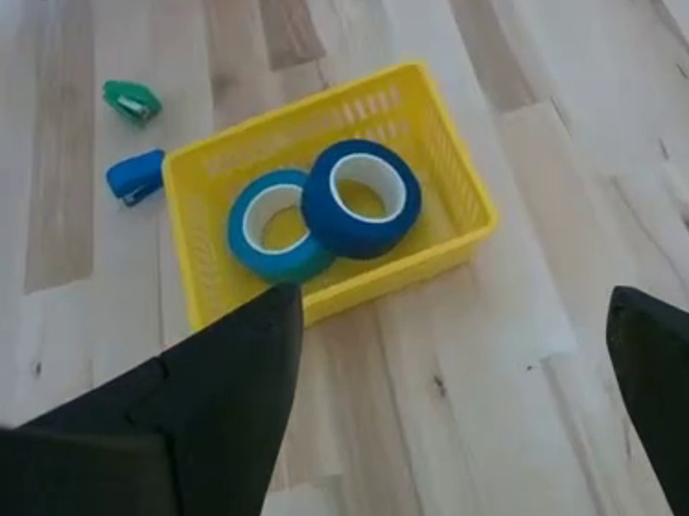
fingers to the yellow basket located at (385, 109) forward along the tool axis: 24.6 centimeters.
